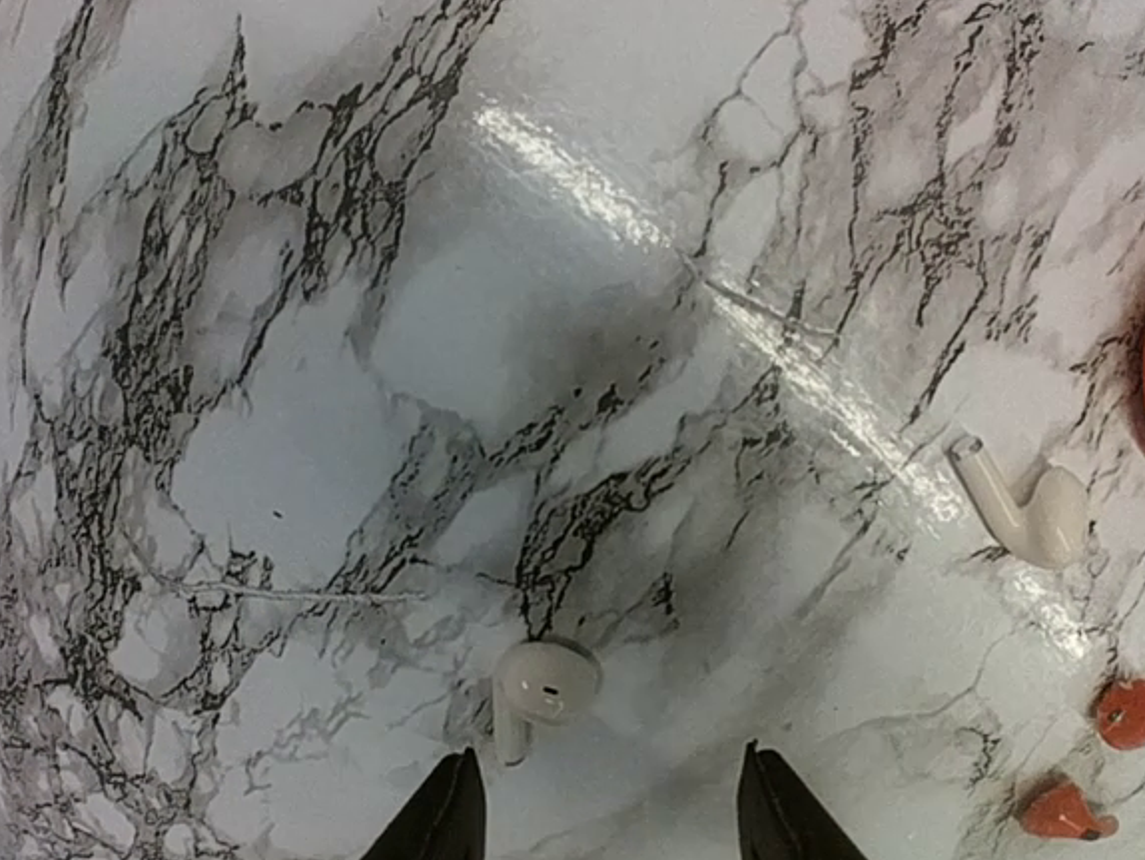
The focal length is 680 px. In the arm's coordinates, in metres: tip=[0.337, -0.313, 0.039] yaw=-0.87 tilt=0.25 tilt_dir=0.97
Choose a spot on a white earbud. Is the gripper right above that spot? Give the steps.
White earbud: at (1046, 531)
Spot straight below the gripper: (622, 684)
Error right in the picture ≈ 0.074 m
Error up in the picture ≈ 0.034 m
Picture right, in the arm's axes = (cos(yaw), sin(yaw)) = (cos(-0.87), sin(-0.87)) = (0.645, -0.764)
Picture up, in the arm's axes = (-sin(yaw), cos(yaw)) = (0.764, 0.645)
Move = error right · picture right + error up · picture up = 0.074 · (0.645, -0.764) + 0.034 · (0.764, 0.645) = (0.074, -0.035) m
Goal = tip + move = (0.337, -0.313) + (0.074, -0.035) = (0.411, -0.348) m
Length of the move = √(0.074² + (-0.035)²) = 0.082 m
Lined up (within 0.02 m)? 0.082 ≥ 0.02, so no
